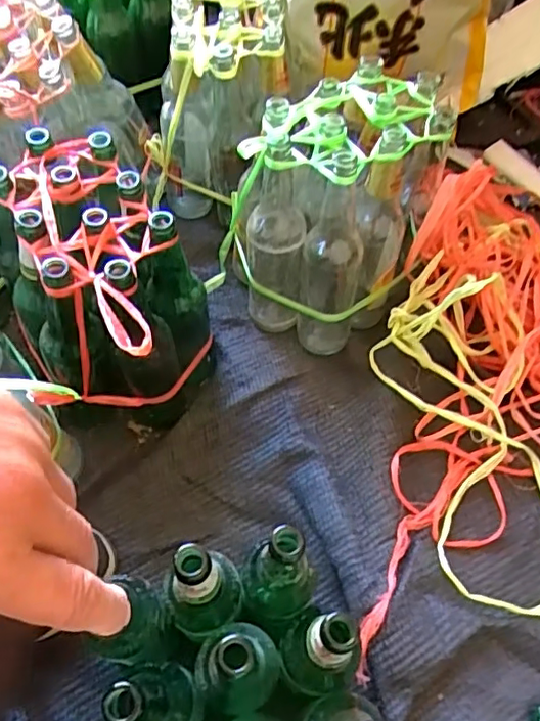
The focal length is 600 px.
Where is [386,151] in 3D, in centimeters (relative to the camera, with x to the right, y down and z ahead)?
(12.3, -22.0, 64.1)

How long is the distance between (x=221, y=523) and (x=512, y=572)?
13.00 inches

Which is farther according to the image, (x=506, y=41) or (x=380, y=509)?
(x=506, y=41)

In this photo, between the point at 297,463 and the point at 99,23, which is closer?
the point at 297,463

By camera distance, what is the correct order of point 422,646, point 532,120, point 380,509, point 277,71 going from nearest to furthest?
point 422,646 < point 380,509 < point 277,71 < point 532,120

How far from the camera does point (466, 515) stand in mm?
674

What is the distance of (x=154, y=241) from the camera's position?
0.573m

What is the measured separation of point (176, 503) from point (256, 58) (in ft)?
1.749

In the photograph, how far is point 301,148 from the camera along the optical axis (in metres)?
0.638

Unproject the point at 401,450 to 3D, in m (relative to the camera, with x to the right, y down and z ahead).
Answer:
(0.153, 0.105, 0.692)

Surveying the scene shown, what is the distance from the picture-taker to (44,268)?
0.544 m

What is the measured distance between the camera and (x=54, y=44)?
28.13 inches

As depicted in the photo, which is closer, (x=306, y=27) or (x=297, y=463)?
(x=297, y=463)

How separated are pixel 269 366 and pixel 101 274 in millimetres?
273

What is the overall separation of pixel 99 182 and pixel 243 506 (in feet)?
1.274

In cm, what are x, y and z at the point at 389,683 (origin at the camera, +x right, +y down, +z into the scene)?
(11.6, 31.5, 56.9)

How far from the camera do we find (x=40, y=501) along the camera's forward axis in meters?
0.203

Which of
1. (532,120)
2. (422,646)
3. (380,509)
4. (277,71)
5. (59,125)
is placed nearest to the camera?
(422,646)

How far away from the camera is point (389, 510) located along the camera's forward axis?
2.145 ft

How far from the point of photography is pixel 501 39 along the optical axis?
1073 millimetres

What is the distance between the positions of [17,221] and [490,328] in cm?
57.1

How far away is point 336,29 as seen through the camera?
0.855m

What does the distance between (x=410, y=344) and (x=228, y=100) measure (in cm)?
39.4
